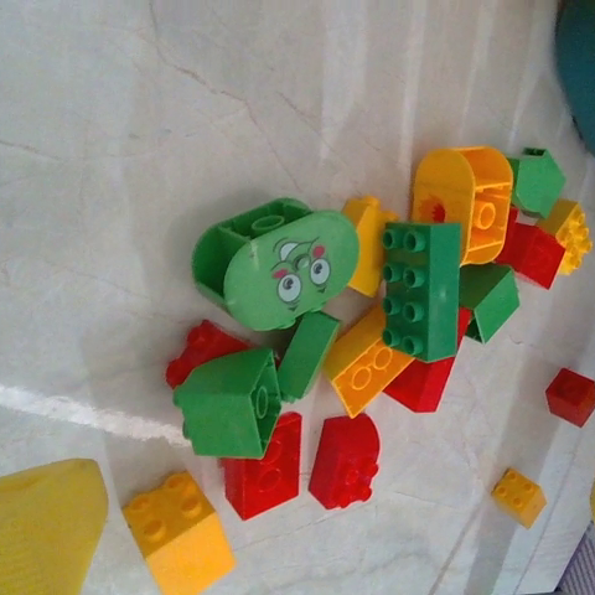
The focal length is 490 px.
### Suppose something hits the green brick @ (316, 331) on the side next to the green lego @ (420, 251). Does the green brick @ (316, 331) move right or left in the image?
left

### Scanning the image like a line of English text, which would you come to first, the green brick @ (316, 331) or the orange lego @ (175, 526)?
the orange lego

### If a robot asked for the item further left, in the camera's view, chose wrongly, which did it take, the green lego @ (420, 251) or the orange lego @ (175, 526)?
the green lego

